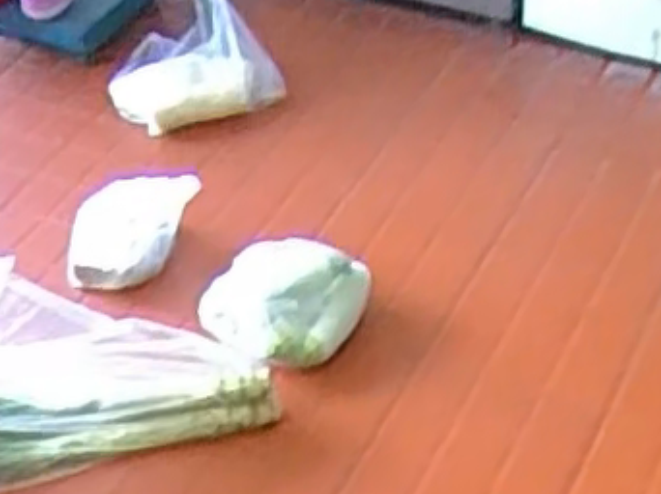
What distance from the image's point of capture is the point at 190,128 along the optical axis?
2286 mm

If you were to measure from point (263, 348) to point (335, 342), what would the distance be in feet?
0.40

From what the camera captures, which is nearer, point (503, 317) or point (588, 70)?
point (503, 317)

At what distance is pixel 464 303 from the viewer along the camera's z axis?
75.74 inches

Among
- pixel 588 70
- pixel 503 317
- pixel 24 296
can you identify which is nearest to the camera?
pixel 24 296

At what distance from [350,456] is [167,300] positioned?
1.444 feet

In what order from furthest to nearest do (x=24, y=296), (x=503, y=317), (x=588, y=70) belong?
1. (x=588, y=70)
2. (x=503, y=317)
3. (x=24, y=296)

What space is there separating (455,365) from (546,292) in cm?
21.3

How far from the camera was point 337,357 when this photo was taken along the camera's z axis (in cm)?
179.6

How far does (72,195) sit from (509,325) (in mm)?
759

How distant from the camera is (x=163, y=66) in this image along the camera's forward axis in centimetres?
214.3

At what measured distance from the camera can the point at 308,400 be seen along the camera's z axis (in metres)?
1.75

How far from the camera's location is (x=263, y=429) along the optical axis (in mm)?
1718

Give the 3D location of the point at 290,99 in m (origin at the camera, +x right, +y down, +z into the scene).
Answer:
(-0.077, -0.284, 2.259)

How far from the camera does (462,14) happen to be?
8.128 ft

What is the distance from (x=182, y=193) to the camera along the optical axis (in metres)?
1.95

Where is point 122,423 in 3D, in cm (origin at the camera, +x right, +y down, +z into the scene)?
(-30.3, 25.8, 168.4)

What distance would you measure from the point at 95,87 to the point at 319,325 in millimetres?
782

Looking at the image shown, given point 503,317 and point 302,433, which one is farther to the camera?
point 503,317

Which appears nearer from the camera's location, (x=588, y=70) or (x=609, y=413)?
(x=609, y=413)

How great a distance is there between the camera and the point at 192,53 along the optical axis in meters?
2.18

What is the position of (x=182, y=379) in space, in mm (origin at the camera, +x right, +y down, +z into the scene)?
(-215, 192, 1679)

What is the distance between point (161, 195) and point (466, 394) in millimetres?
601
